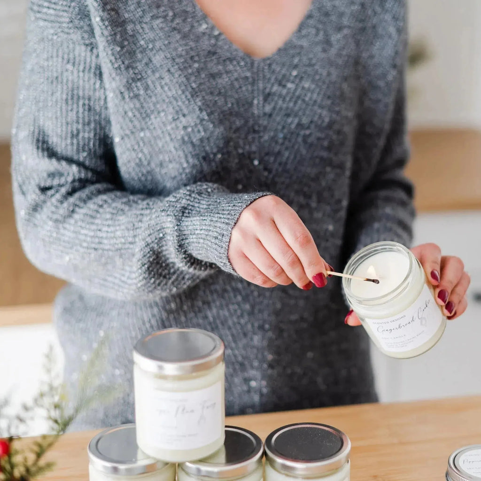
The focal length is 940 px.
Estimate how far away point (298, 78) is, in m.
1.015
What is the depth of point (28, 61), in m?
0.978
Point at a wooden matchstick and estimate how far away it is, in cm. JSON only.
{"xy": [352, 277], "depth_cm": 82.2}
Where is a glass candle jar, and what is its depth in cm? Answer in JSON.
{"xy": [180, 394], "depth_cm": 72.7}
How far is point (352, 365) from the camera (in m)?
1.108
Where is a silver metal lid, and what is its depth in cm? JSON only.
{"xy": [179, 352], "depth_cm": 75.7}
